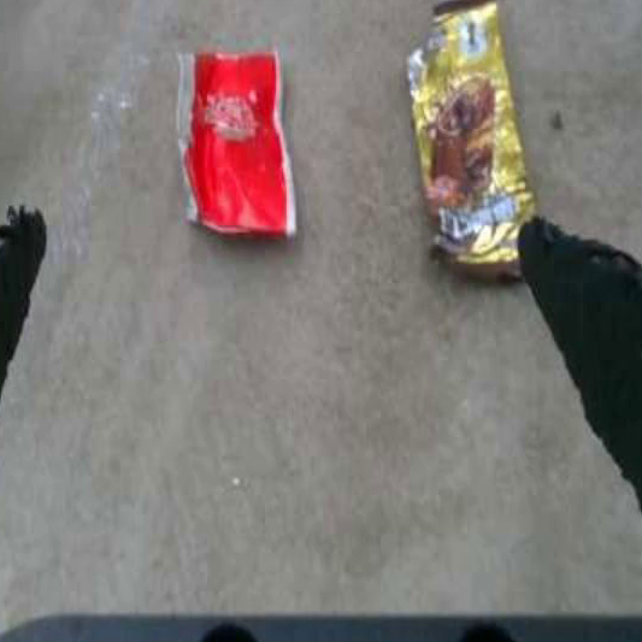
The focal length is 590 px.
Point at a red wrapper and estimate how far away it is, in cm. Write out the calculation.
Location: (239, 142)
Endpoints: (224, 52), (245, 235)
Apparent size = √((245 − 224)² + (235 − 52)²) = 184 px
Real size ≈ 14.8 cm
Depth = focal length × real size / apparent size = 590 × 14.8 / 184 = 47.5 cm
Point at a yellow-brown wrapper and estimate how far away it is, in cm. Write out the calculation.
Location: (467, 139)
Endpoints: (442, 3), (493, 277)
Apparent size = √((493 − 442)² + (277 − 3)²) = 279 px
Real size ≈ 20.3 cm
Depth = focal length × real size / apparent size = 590 × 20.3 / 279 = 42.9 cm
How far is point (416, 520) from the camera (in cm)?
33.9
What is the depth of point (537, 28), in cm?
49.1
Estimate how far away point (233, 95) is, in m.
0.489
